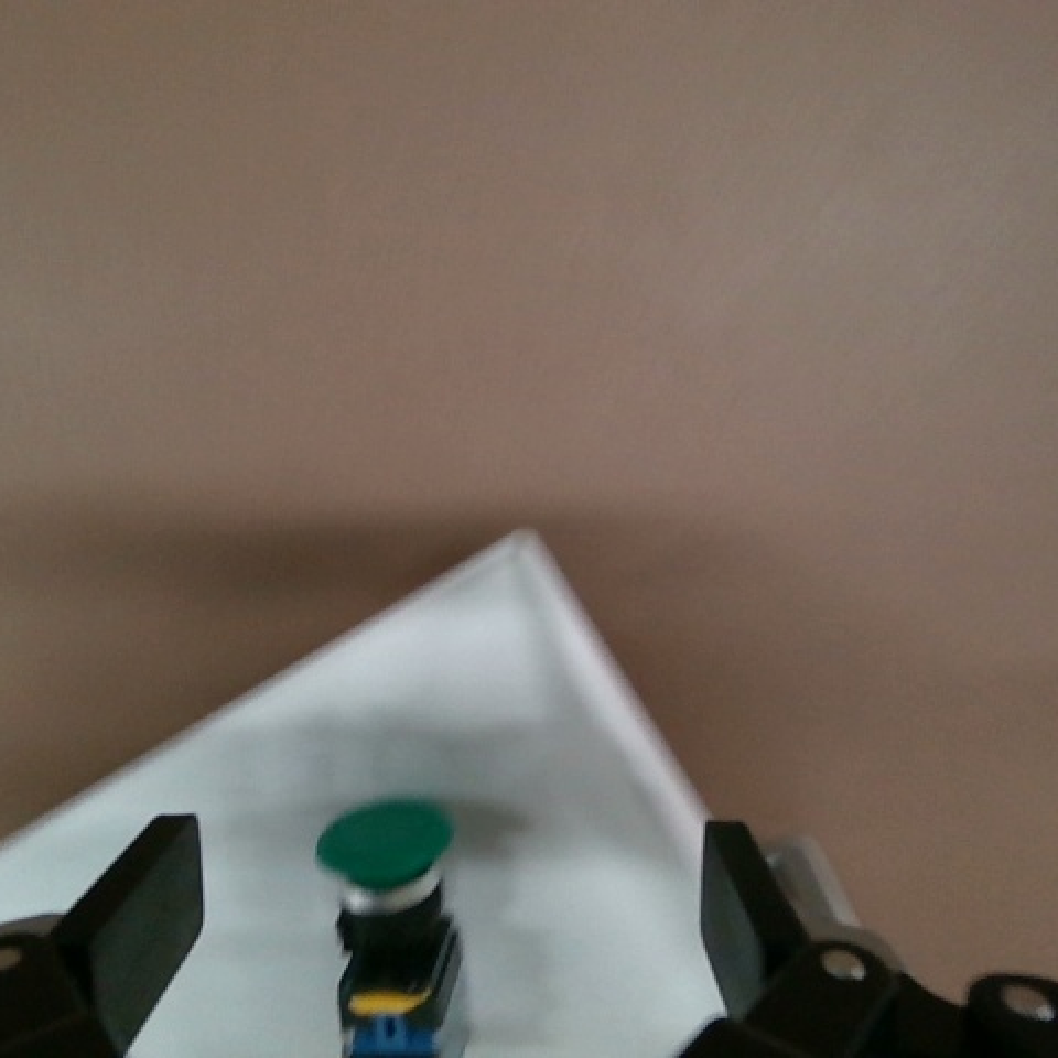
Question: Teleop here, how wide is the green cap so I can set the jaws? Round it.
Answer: Approx. 4 cm.

